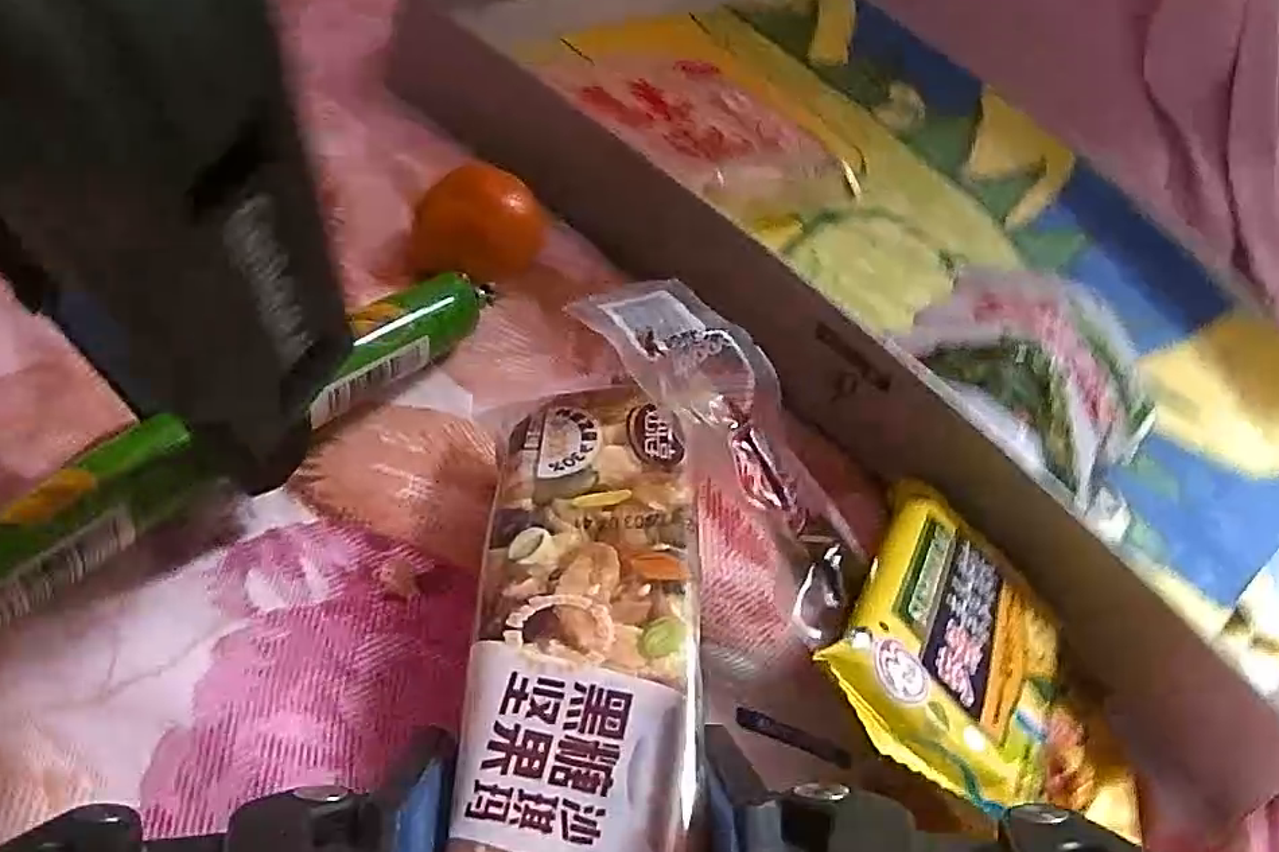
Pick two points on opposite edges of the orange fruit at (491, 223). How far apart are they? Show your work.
True span ≈ 3.5 cm
Endpoints: (414, 214), (547, 230)
Span in the image = √((547 - 414)² + (230 - 214)²) = 134 px
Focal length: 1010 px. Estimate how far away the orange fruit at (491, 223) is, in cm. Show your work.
Depth = focal length · true span / span in the image = 1010 · 3.5 / 134 = 26.4 cm
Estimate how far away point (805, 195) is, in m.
0.322
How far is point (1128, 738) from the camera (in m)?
0.237
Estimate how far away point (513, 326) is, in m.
0.254
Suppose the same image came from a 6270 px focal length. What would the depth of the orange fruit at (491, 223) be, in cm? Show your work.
Depth = focal length · true span / span in the image = 6270 · 3.5 / 134 = 163.8 cm
